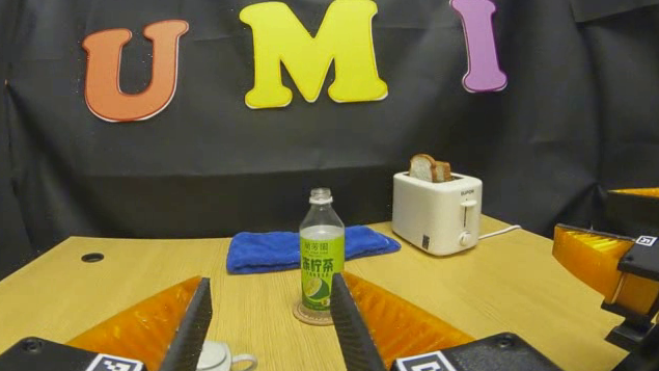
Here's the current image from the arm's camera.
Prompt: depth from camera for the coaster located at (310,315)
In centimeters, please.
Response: 45.3

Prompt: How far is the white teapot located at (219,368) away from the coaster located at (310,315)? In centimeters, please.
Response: 20.5

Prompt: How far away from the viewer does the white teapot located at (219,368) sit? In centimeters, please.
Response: 26.2

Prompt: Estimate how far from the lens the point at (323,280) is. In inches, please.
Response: 16.8

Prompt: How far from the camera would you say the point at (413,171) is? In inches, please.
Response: 29.1

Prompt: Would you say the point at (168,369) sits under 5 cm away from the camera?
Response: nope

